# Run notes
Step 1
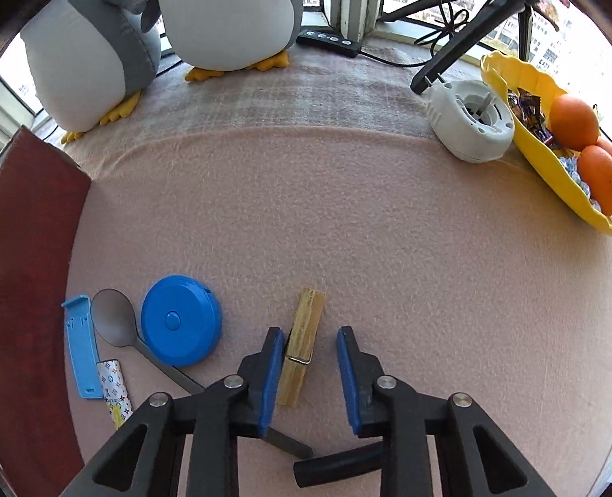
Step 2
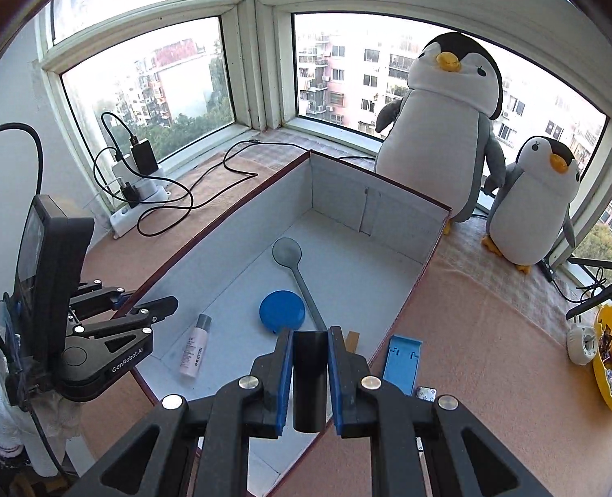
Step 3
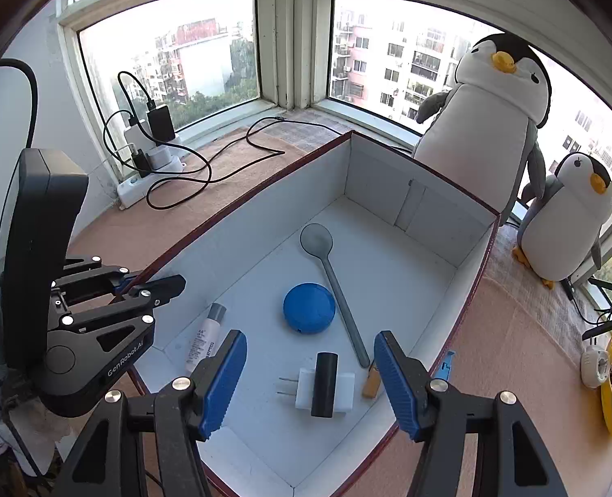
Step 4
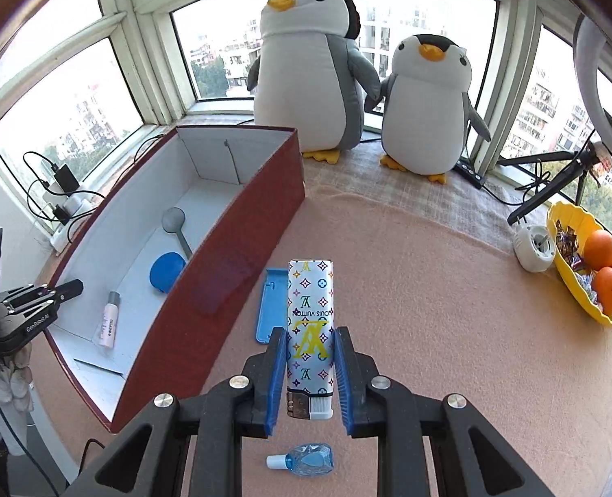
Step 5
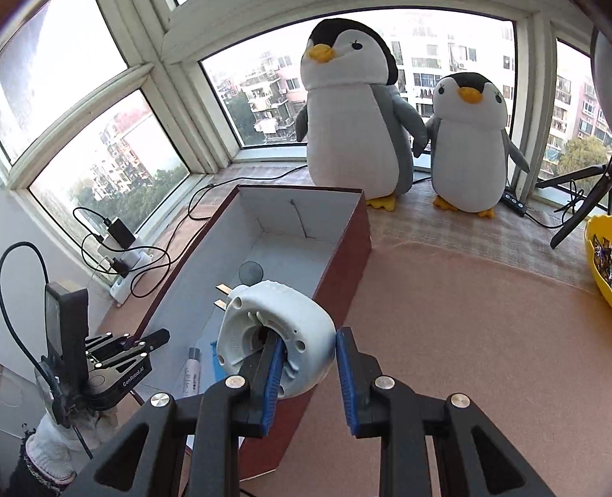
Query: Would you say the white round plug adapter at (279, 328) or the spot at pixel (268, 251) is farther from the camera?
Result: The spot at pixel (268, 251)
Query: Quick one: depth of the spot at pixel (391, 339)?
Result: 25.6 centimetres
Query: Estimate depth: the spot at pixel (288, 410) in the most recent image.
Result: 18.7 centimetres
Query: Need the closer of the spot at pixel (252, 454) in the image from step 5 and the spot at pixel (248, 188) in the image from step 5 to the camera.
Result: The spot at pixel (252, 454) in the image from step 5
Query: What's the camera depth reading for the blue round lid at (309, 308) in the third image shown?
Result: 23.0 centimetres
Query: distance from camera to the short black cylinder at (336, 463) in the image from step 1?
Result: 9.2 centimetres
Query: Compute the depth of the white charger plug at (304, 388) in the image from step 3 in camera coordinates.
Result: 17.8 centimetres
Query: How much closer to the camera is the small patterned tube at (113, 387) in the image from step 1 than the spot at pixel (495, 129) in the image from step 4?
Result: 15.7 centimetres
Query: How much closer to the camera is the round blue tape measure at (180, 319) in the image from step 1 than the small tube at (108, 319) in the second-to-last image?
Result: 11.0 centimetres
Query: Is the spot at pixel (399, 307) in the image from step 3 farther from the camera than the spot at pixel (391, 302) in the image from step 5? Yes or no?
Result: No
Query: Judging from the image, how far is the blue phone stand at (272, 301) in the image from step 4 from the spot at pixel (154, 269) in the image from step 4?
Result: 15.4 centimetres
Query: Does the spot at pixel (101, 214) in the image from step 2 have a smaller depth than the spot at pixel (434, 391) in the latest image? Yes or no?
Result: No
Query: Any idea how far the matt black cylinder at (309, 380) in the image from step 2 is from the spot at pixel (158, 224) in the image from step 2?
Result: 39.9 centimetres
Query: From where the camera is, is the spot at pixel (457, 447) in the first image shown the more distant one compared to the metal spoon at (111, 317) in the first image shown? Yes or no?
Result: No
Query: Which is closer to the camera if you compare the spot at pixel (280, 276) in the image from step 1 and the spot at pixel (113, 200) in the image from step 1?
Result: The spot at pixel (280, 276) in the image from step 1
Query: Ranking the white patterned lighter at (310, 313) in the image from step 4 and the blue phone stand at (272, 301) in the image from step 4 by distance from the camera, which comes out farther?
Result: The blue phone stand
